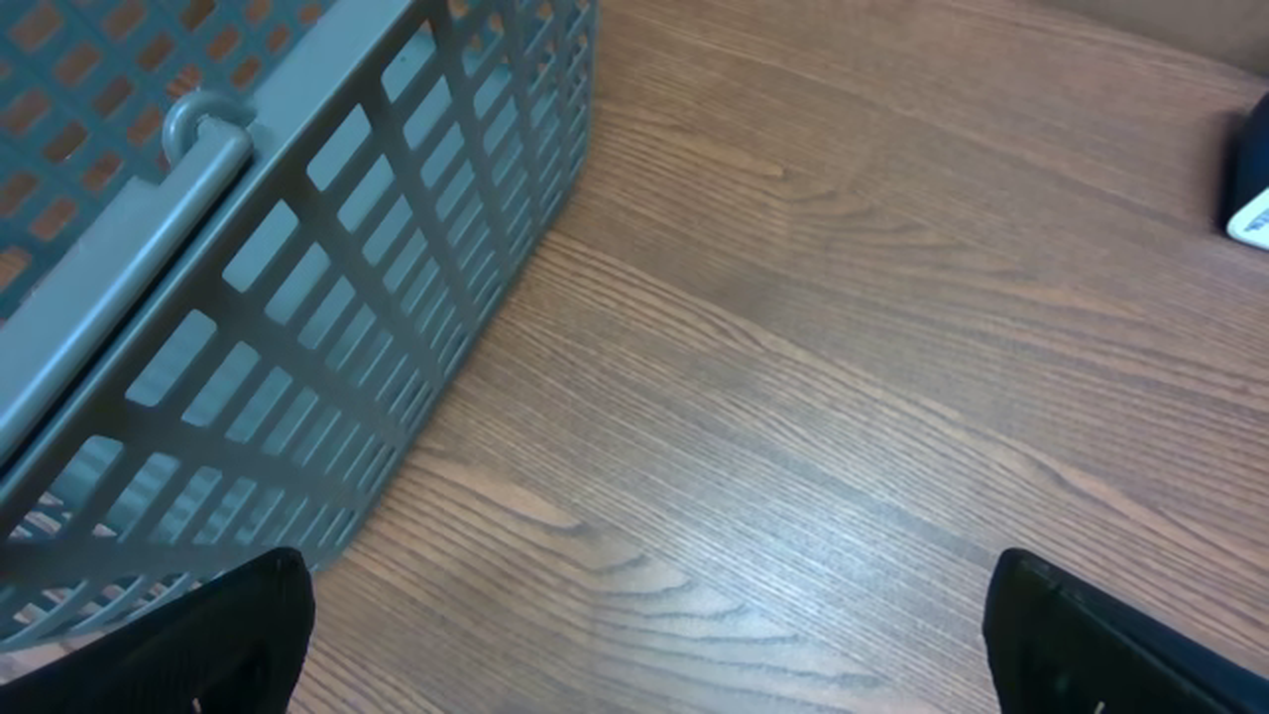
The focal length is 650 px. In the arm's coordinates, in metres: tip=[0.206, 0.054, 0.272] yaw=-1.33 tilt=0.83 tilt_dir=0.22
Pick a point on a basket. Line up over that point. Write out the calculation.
Basket: at (429, 141)
Where the gripper would land: (619, 604)
Error right in the picture: about -0.071 m
Error up in the picture: about 0.147 m
Picture right, in the arm's axes = (cos(yaw), sin(yaw)) = (cos(-1.33), sin(-1.33)) = (0.238, -0.971)
Picture up, in the arm's axes = (-sin(yaw), cos(yaw)) = (0.971, 0.238)
Move = error right * picture right + error up * picture up = -0.071 * (0.238, -0.971) + 0.147 * (0.971, 0.238) = (0.126, 0.104) m
New position = tip + move = (0.206, 0.054) + (0.126, 0.104) = (0.332, 0.158) m
Length of the move = sqrt(0.126^2 + 0.104^2) = 0.163 m
Lined up before the move (within 0.02 m)? 0.163 >= 0.02, so no
